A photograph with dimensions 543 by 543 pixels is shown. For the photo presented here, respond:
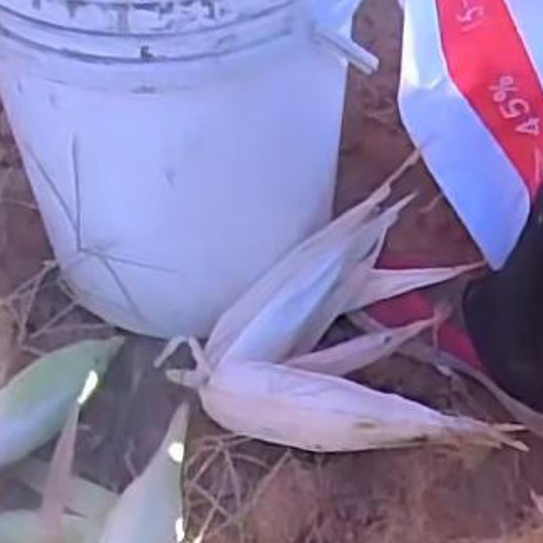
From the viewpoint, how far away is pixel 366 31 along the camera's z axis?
3.593 ft

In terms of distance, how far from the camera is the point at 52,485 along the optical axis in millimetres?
713

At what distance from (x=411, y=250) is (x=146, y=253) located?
1.065 ft

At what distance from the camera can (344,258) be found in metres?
0.766

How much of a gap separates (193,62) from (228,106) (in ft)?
0.169

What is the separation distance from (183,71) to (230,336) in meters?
0.260

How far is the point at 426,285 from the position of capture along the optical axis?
2.514 feet

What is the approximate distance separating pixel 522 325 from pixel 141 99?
29.8 cm

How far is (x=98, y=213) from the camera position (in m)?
0.719

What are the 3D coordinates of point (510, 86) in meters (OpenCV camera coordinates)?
(0.187, -0.145, 0.736)

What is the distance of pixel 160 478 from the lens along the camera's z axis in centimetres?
72.3

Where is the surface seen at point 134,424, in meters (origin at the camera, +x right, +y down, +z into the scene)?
(-0.114, 0.128, 0.808)

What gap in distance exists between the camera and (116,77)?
0.597 meters

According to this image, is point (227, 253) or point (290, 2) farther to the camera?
point (227, 253)

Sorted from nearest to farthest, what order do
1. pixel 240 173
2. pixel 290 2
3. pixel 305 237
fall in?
pixel 290 2, pixel 240 173, pixel 305 237

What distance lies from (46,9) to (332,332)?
376 mm

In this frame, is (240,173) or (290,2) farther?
(240,173)

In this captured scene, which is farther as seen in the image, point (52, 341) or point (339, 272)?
point (52, 341)

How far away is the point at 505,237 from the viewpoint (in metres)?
0.817

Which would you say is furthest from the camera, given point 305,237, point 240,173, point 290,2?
point 305,237

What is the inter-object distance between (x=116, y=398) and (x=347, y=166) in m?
0.338

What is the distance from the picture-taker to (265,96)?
64.7 cm

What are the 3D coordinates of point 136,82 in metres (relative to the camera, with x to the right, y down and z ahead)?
(-0.085, -0.119, 0.597)
